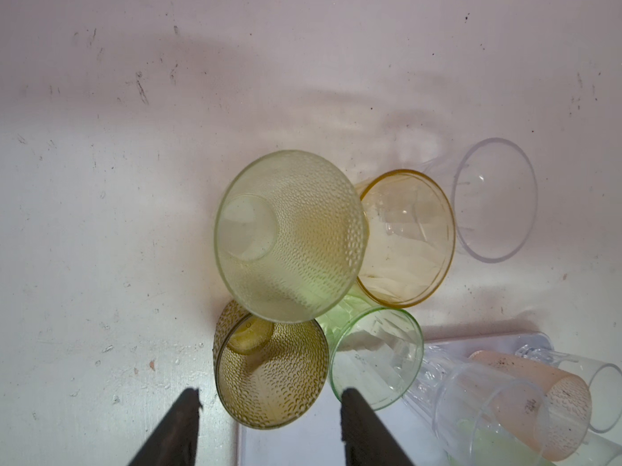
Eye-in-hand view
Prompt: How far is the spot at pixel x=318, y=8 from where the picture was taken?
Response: It's roughly 26.4 centimetres from the lens.

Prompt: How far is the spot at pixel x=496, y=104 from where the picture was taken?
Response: It's roughly 35.5 centimetres from the lens.

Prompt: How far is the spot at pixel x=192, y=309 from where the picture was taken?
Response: It's roughly 22.8 centimetres from the lens.

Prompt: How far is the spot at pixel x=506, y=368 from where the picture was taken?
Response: It's roughly 31.5 centimetres from the lens.

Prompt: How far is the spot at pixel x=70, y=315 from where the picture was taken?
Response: It's roughly 19.2 centimetres from the lens.

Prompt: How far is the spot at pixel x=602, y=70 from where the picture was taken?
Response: It's roughly 42.6 centimetres from the lens.

